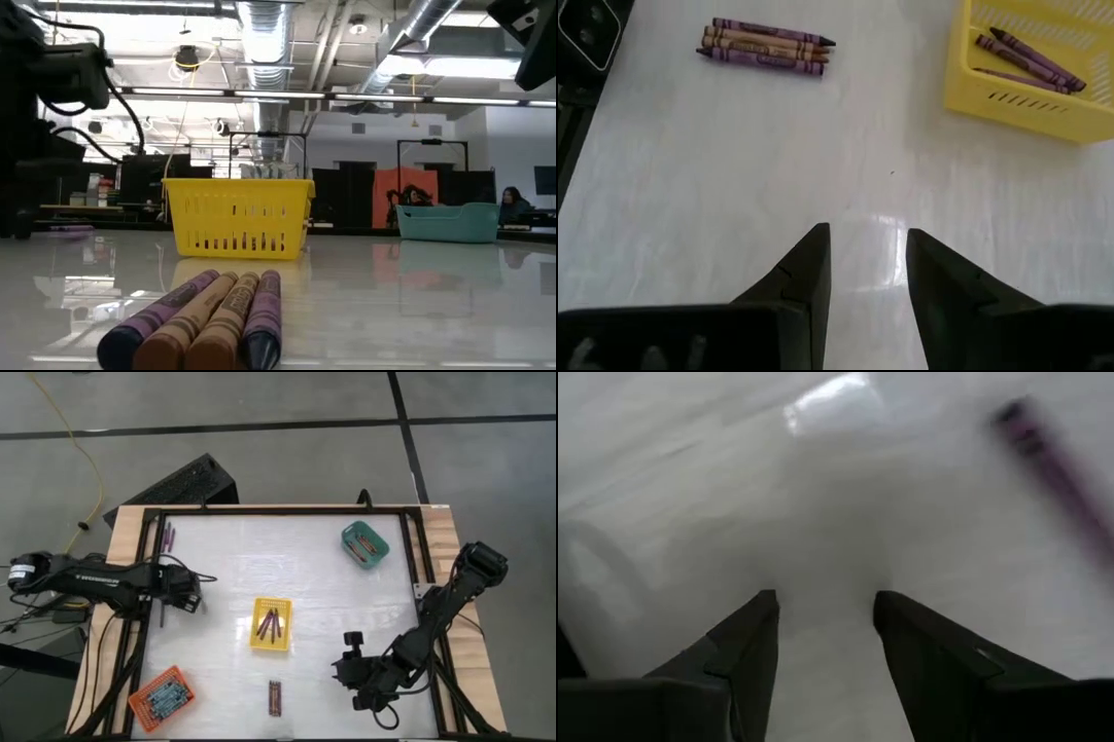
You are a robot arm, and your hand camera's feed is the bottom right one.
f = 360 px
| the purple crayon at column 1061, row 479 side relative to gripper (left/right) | right |
